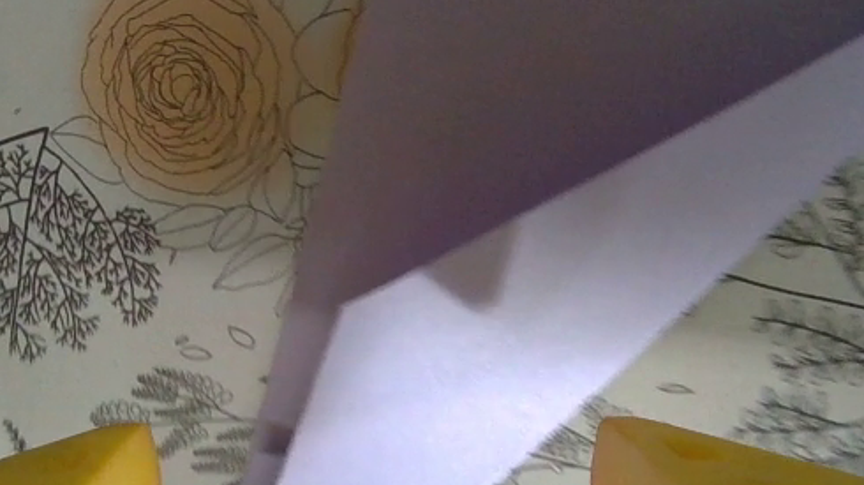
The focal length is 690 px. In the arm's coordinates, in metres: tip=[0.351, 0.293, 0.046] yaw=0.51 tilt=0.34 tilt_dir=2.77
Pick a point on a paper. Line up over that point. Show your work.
Paper: at (459, 362)
Spot straight below the gripper: (404, 382)
Offset right in the picture: about 0.009 m
Offset up in the picture: about 0.003 m
Picture right, in the arm's axes = (cos(yaw), sin(yaw)) = (cos(0.51), sin(0.51)) = (0.873, 0.488)
Picture up, in the arm's axes = (-sin(yaw), cos(yaw)) = (-0.488, 0.873)
Move = offset right * picture right + offset up * picture up = 0.009 * (0.873, 0.488) + 0.003 * (-0.488, 0.873) = (0.006, 0.007) m
Target = tip + move = (0.351, 0.293) + (0.006, 0.007) = (0.357, 0.300) m
Length of the move = sqrt(0.006^2 + 0.007^2) = 0.009 m
Already lined up (within 0.02 m)? 0.009 < 0.02, so yes
